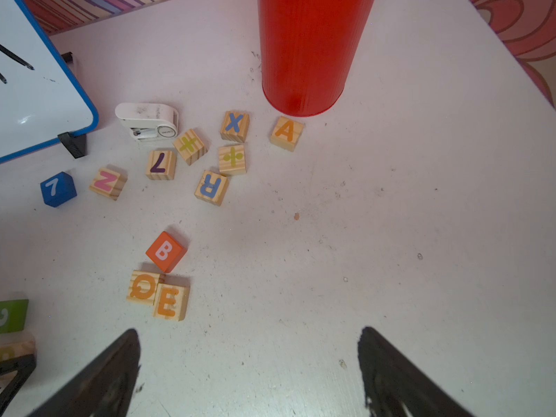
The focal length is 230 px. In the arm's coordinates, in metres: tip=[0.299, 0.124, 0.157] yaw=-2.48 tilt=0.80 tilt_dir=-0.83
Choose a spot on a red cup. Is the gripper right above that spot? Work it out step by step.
Red cup: at (310, 31)
Spot straight below the gripper: (266, 314)
Error right in the picture: about 0.046 m
Error up in the picture: about 0.219 m
Picture right, in the arm's axes = (cos(yaw), sin(yaw)) = (cos(-2.48), sin(-2.48)) = (-0.789, -0.614)
Picture up, in the arm's axes = (-sin(yaw), cos(yaw)) = (0.614, -0.789)
Move = error right * picture right + error up * picture up = 0.046 * (-0.789, -0.614) + 0.219 * (0.614, -0.789) = (0.098, -0.201) m
Goal = tip + move = (0.299, 0.124) + (0.098, -0.201) = (0.397, -0.077) m
Distance to move = sqrt(0.098^2 + (-0.201)^2) = 0.224 m
Lined up (within 0.02 m)? 0.224 >= 0.02, so no
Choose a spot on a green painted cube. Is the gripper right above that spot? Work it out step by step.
Green painted cube: at (7, 313)
Spot straight below the gripper: (266, 314)
Error right in the picture: about -0.271 m
Error up in the picture: about -0.002 m
Picture right, in the arm's axes = (cos(yaw), sin(yaw)) = (cos(-2.48), sin(-2.48)) = (-0.789, -0.614)
Picture up, in the arm's axes = (-sin(yaw), cos(yaw)) = (0.614, -0.789)
Move = error right * picture right + error up * picture up = -0.271 * (-0.789, -0.614) + (-0.002) * (0.614, -0.789) = (0.213, 0.168) m
Goal = tip + move = (0.299, 0.124) + (0.213, 0.168) = (0.512, 0.292) m
Distance to move = sqrt(0.213^2 + 0.168^2) = 0.271 m
Lined up (within 0.02 m)? 0.271 >= 0.02, so no
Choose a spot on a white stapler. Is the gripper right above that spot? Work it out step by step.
White stapler: at (150, 120)
Spot straight below the gripper: (266, 314)
Error right in the picture: about -0.131 m
Error up in the picture: about 0.197 m
Picture right, in the arm's axes = (cos(yaw), sin(yaw)) = (cos(-2.48), sin(-2.48)) = (-0.789, -0.614)
Picture up, in the arm's axes = (-sin(yaw), cos(yaw)) = (0.614, -0.789)
Move = error right * picture right + error up * picture up = -0.131 * (-0.789, -0.614) + 0.197 * (0.614, -0.789) = (0.224, -0.075) m
Goal = tip + move = (0.299, 0.124) + (0.224, -0.075) = (0.523, 0.049) m
Distance to move = sqrt(0.224^2 + (-0.075)^2) = 0.236 m
Lined up (within 0.02 m)? 0.236 >= 0.02, so no
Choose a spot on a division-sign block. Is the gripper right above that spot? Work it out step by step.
Division-sign block: at (106, 184)
Spot straight below the gripper: (266, 314)
Error right in the picture: about -0.187 m
Error up in the picture: about 0.133 m
Picture right, in the arm's axes = (cos(yaw), sin(yaw)) = (cos(-2.48), sin(-2.48)) = (-0.789, -0.614)
Picture up, in the arm's axes = (-sin(yaw), cos(yaw)) = (0.614, -0.789)
Move = error right * picture right + error up * picture up = -0.187 * (-0.789, -0.614) + 0.133 * (0.614, -0.789) = (0.229, 0.010) m
Goal = tip + move = (0.299, 0.124) + (0.229, 0.010) = (0.528, 0.134) m
Distance to move = sqrt(0.229^2 + 0.010^2) = 0.229 m
Lined up (within 0.02 m)? 0.229 >= 0.02, so no
